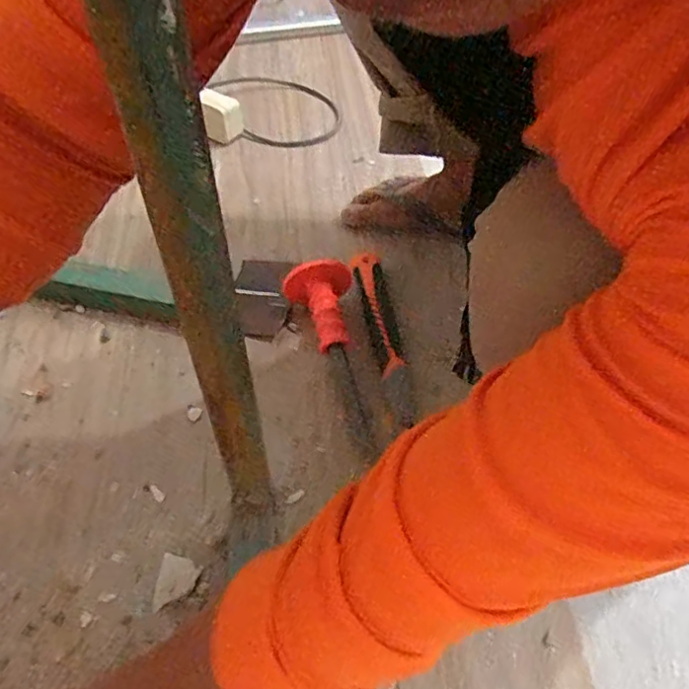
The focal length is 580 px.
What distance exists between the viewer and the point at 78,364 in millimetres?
644

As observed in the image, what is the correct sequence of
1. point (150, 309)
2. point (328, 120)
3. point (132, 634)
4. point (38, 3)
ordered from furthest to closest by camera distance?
point (328, 120) > point (150, 309) > point (132, 634) > point (38, 3)

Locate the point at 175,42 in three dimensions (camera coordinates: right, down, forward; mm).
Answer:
(-65, -117, 238)

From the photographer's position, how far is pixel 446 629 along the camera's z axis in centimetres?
24.7

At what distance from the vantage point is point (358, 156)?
35.46 inches

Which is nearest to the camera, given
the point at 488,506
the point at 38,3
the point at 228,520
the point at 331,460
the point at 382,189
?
the point at 488,506

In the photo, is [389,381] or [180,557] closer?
[180,557]

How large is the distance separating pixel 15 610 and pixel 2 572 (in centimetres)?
3.8

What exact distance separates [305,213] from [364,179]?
11.8 cm

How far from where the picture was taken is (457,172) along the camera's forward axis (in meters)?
0.68

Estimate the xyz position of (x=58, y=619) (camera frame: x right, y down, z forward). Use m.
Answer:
(-0.229, 0.221, 0.475)

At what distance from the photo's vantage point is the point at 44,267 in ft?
1.27

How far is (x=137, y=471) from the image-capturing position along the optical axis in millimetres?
560

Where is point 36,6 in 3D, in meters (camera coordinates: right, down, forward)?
(-0.160, -0.175, 0.322)

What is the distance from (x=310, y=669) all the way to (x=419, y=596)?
0.189 ft

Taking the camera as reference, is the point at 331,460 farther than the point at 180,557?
Yes

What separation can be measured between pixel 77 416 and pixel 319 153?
1.734 ft

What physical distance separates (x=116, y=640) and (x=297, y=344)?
0.33 meters

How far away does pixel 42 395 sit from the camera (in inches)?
24.62

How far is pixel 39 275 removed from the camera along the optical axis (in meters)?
0.39

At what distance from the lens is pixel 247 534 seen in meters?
0.52

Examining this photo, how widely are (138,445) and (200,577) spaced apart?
15.5cm
